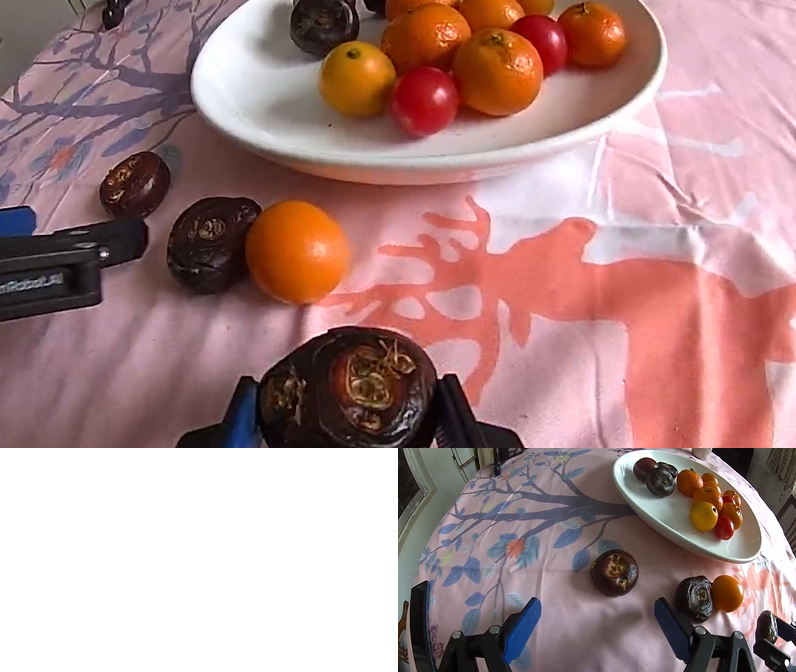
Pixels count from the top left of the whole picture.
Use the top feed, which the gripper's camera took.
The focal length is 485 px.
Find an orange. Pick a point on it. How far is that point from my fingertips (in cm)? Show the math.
Where the fingertips would meet: at (357, 400), depth: about 12.9 cm
Orange: at (299, 251), depth: about 16.4 cm
Ahead = object depth - fingertip depth = 16.4 - 12.9 = 3.5 cm
Right of the fingertips: about -2.0 cm
Down from the fingertips: about -4.2 cm
Distance = sqrt(ahead^2 + right^2 + down^2) = sqrt(3.5^2 + (-2.0)^2 + (-4.2)^2) = 5.8 cm
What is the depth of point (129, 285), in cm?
20.5
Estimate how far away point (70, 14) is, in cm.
118.2
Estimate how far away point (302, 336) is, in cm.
17.2
